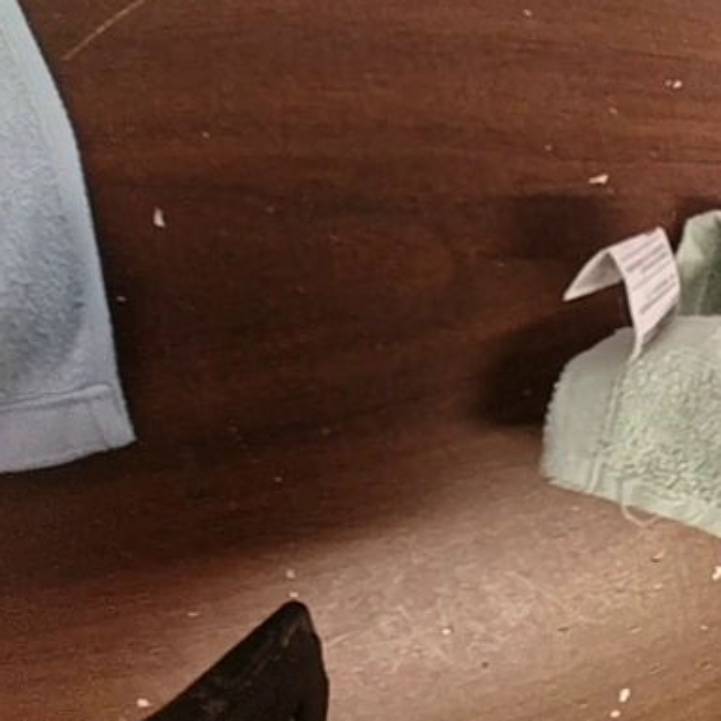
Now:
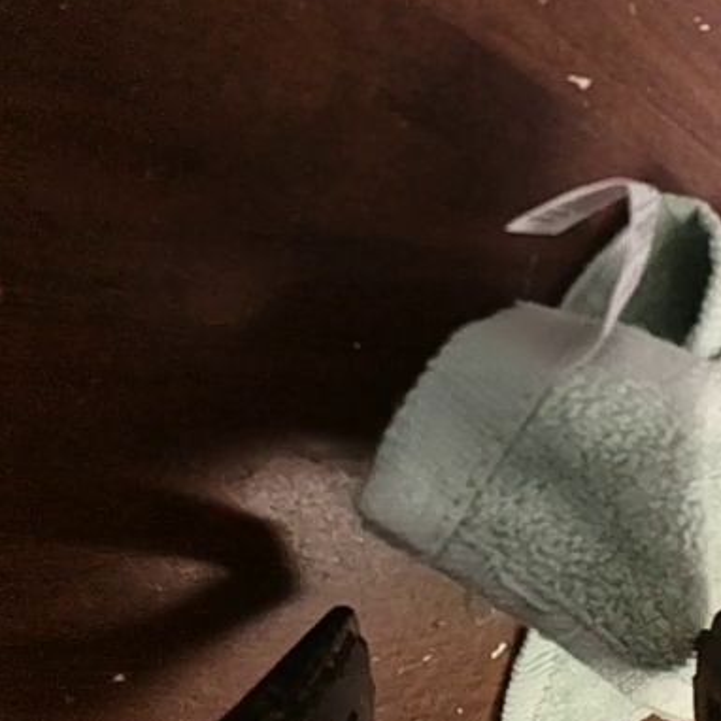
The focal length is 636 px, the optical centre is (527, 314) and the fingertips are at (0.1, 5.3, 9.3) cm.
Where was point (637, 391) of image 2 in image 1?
[677, 356]
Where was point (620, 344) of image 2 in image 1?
[670, 331]
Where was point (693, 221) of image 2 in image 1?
[720, 225]
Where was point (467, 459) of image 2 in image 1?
[592, 428]
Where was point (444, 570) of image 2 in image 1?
[606, 499]
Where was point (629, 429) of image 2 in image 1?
[680, 379]
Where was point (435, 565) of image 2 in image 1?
[597, 496]
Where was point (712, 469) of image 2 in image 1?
out of view
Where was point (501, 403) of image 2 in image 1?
[600, 392]
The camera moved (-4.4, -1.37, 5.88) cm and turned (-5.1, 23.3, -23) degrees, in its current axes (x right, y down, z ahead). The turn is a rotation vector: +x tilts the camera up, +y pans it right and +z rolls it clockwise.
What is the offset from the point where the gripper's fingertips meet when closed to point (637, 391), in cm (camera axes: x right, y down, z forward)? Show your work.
In image 1: (677, 356)
Lens distortion: small
Corrected for the turn = (677, 356) rotated by (5.1, -23.3, 23) degrees = (404, 303)
Shift in x = 404 - 637 = -233 px
Pixels from centre = 404 - 527 = -123 px
Depth = (focal length * move right - pixels from centre * move ahead) / shift = (636 * (-4.4) - (-123) * 5.88) / (-233) = (-2798.4 - (-723.24)) / (-233) = -2075.16 / (-233) = 8.9 cm
Right of the camera = (x - centre x) * depth / focal length = (637 - 527) * 8.9 / 636 = 1.5 cm
Down from the camera = (y - centre y) * depth / focal length = (391 - 314) * 8.9 / 636 = 1.1 cm
Offset = (right, down, depth) - fingertips = (1.5, 1.1, 8.9) - (0.1, 5.3, 9.3) = (1.4, -4.2, -0.4) cm
Would the fingertips close on that exact spot? no
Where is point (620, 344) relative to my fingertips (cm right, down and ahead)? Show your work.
In image 1: (670, 331)
Lens distortion: small
Corrected for the turn = (670, 331) rotated by (5.1, -23.3, 23) degrees = (408, 278)
Shift in x = 408 - 620 = -212 px
Pixels from centre = 408 - 527 = -119 px
Depth = (focal length * move right - pixels from centre * move ahead) / shift = (636 * (-4.4) - (-119) * 5.88) / (-212) = (-2798.4 - (-699.72)) / (-212) = -2098.68 / (-212) = 9.9 cm
Right of the camera = (x - centre x) * depth / focal length = (620 - 527) * 9.9 / 636 = 1.4 cm
Down from the camera = (y - centre y) * depth / focal length = (344 - 314) * 9.9 / 636 = 0.5 cm
Offset = (right, down, depth) - fingertips = (1.4, 0.5, 9.9) - (0.1, 5.3, 9.3) = (1.3, -4.8, 0.6) cm
Would the fingertips close on that exact spot? no
